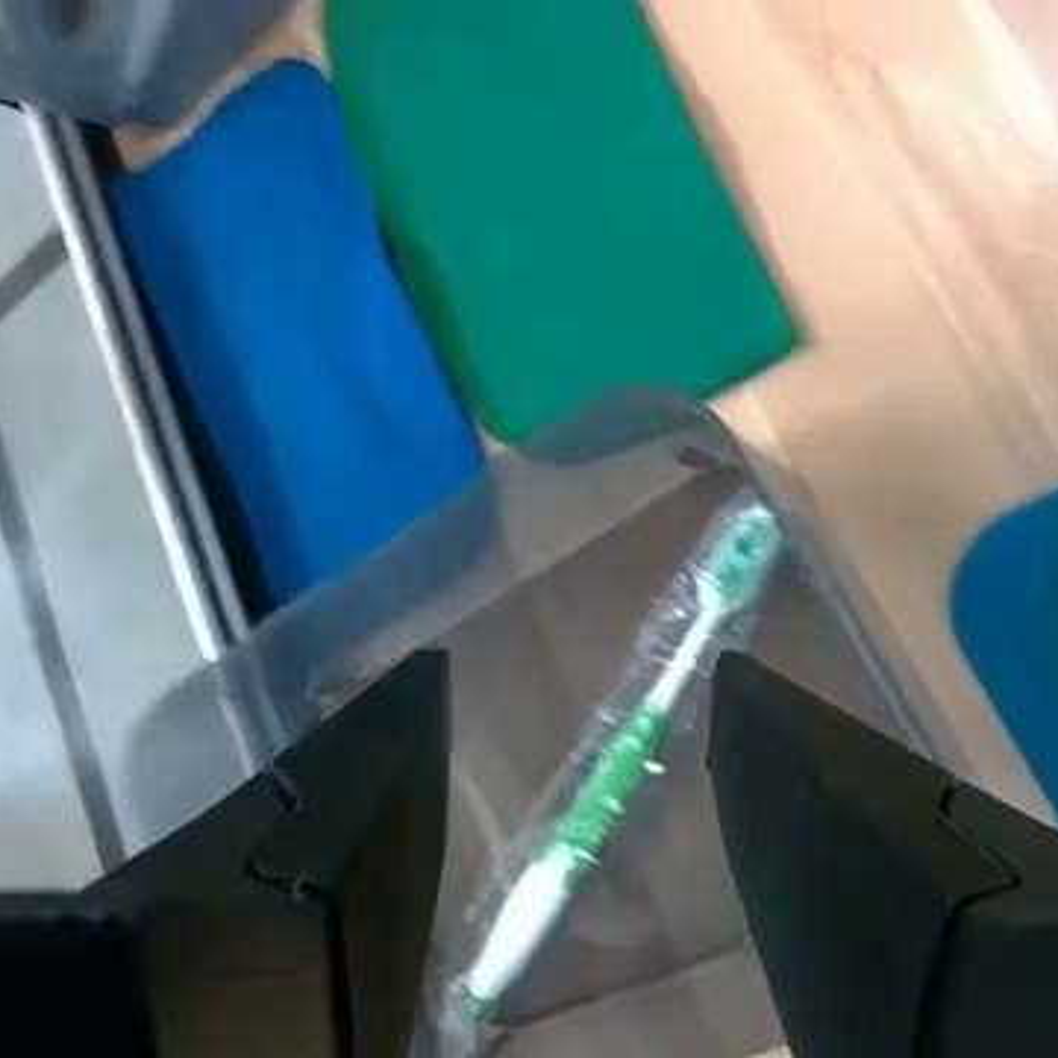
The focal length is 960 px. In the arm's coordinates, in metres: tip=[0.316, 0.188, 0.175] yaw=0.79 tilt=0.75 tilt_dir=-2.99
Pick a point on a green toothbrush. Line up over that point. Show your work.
Green toothbrush: at (642, 721)
Where the gripper would land: (943, 647)
Error right in the image ≈ -0.076 m
Error up in the image ≈ -0.022 m
Image right, in the arm's axes = (cos(yaw), sin(yaw)) = (cos(0.79), sin(0.79)) = (0.704, 0.710)
Image up, in the arm's axes = (-sin(yaw), cos(yaw)) = (-0.710, 0.704)
Move = error right × image right + error up × image up = -0.076 × (0.704, 0.710) + (-0.022) × (-0.710, 0.704) = (-0.038, -0.069) m
Target = tip + move = (0.316, 0.188) + (-0.038, -0.069) = (0.278, 0.119) m
Length of the move = √((-0.038)² + (-0.069)²) = 0.079 m
Lined up to begin with (within 0.02 m)? 0.079 ≥ 0.02, so no
